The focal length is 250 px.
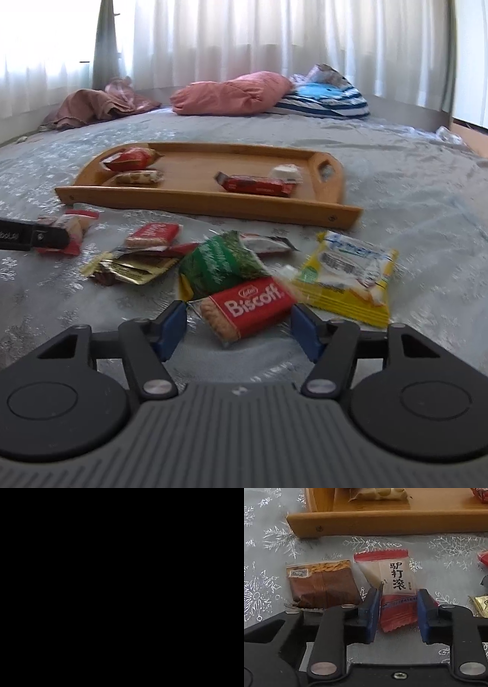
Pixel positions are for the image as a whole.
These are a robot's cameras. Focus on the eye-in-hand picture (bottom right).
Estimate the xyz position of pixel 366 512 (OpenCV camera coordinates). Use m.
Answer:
(-0.001, -0.070, 0.232)

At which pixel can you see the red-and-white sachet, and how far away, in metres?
(392,577), 0.156 metres

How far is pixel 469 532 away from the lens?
25.1cm

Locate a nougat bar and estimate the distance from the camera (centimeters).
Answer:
(379, 492), 27.7 centimeters

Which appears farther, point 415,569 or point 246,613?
point 415,569

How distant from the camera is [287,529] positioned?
0.25 m

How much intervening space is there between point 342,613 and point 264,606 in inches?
4.06

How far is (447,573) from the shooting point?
0.680 ft

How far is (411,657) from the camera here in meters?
0.15

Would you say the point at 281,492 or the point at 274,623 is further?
the point at 281,492

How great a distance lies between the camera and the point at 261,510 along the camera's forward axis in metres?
0.27

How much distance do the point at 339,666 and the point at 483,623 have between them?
2.29 inches

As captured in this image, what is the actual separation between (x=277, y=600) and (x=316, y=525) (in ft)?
0.28

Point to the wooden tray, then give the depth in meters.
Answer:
[435, 522], 0.239 meters

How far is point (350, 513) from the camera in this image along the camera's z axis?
9.07 inches

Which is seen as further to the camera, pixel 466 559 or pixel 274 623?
pixel 466 559

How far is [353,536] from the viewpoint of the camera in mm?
241

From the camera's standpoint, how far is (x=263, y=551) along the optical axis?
22.4 cm

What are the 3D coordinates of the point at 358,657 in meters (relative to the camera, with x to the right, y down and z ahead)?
(-0.005, 0.044, 0.155)

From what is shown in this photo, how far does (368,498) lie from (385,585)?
16.3 cm

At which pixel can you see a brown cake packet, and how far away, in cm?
[320,584], 17.9 cm
